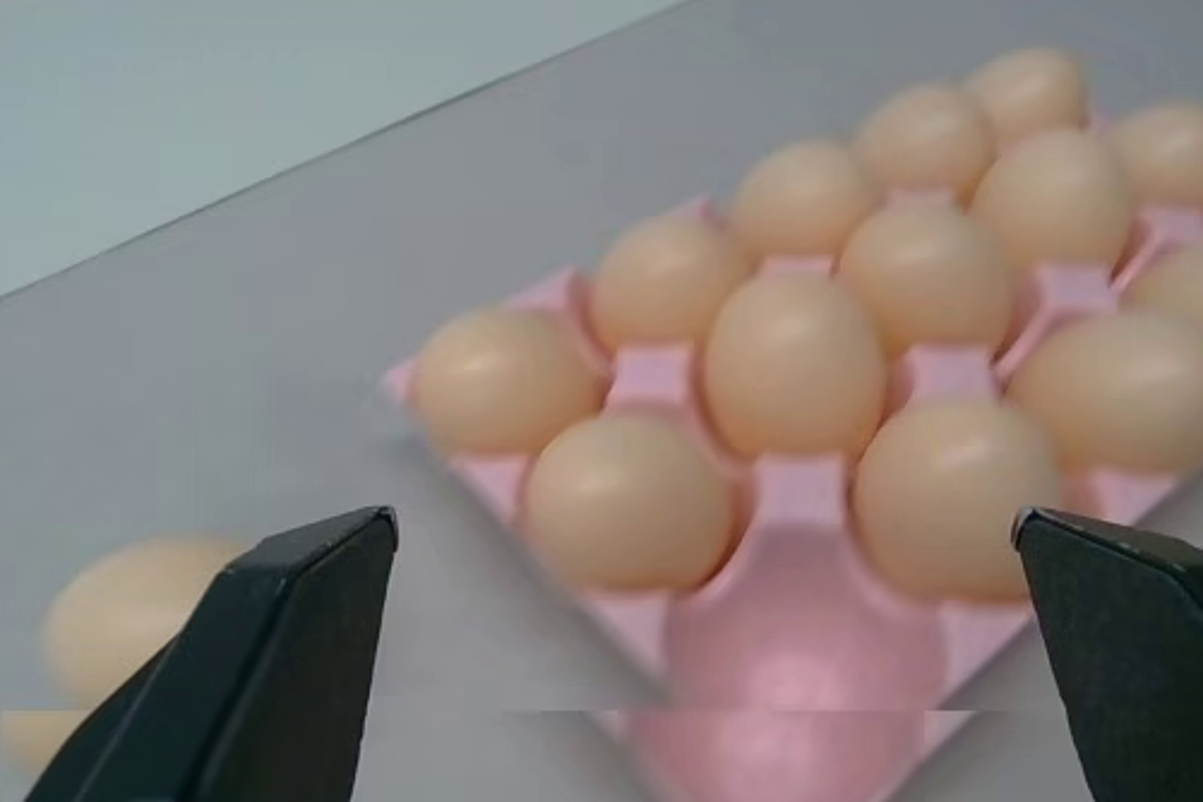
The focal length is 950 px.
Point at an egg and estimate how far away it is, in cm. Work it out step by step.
Pixel: (795, 370)
Endpoints: (704, 364), (884, 364)
Span in pixels = 884 - 704 = 180 px
Actual span ≈ 3.7 cm
Distance = focal length · actual span / span in pixels = 950 · 3.7 / 180 = 19.5 cm
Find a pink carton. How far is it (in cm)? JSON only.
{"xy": [805, 675], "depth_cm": 18.4}
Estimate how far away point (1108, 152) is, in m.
0.233
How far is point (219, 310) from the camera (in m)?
0.275
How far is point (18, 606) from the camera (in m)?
0.208
